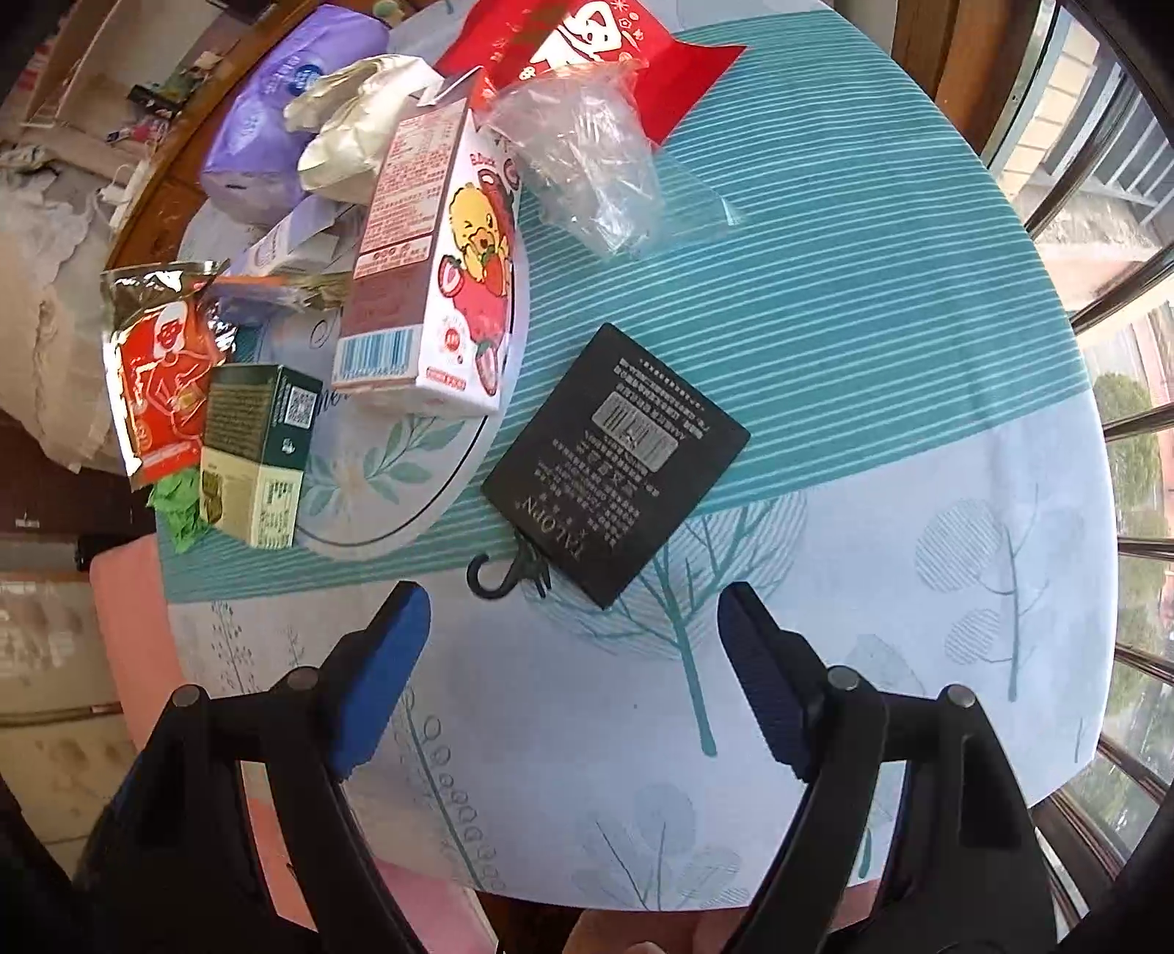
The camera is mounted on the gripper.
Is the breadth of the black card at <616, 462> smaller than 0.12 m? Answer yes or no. yes
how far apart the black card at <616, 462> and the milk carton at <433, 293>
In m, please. 0.077
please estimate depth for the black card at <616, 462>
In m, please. 0.144
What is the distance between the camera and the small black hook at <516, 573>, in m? 0.159
